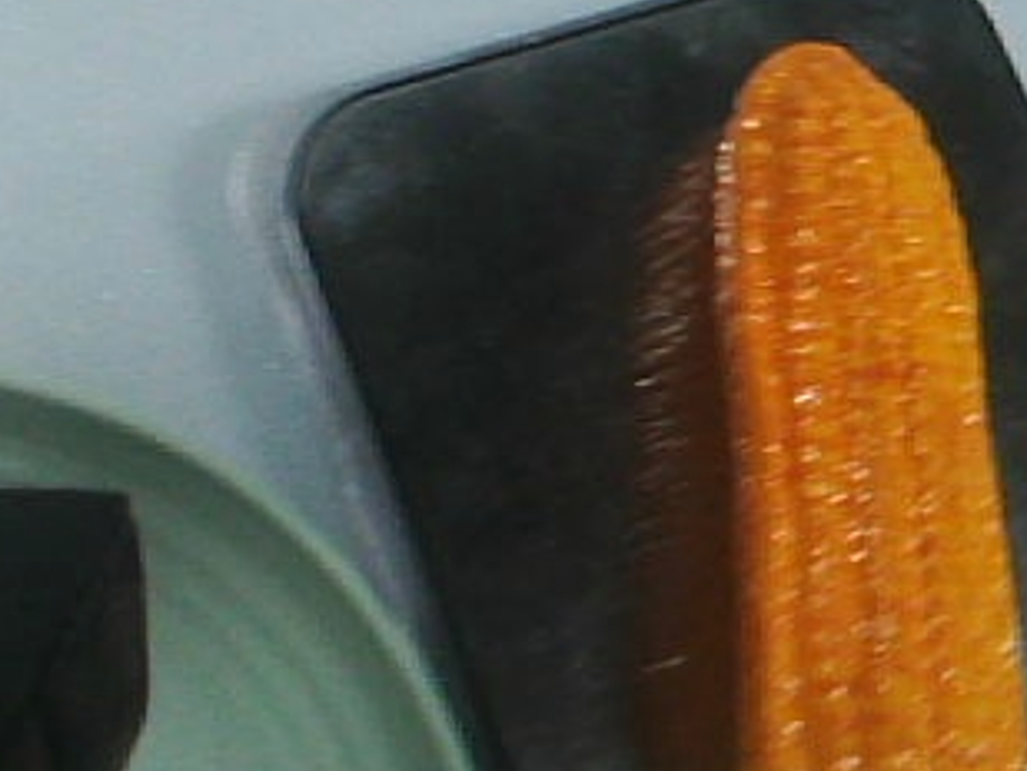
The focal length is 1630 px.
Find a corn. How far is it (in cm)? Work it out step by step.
Pixel: (885, 696)
Edges: (734, 495), (997, 483)
Apparent size = √((997 - 734)² + (495 - 483)²) = 263 px
Real size ≈ 3.8 cm
Distance = focal length × real size / apparent size = 1630 × 3.8 / 263 = 23.6 cm
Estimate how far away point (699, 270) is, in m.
0.276
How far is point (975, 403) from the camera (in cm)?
24.2
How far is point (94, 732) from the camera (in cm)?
9.7
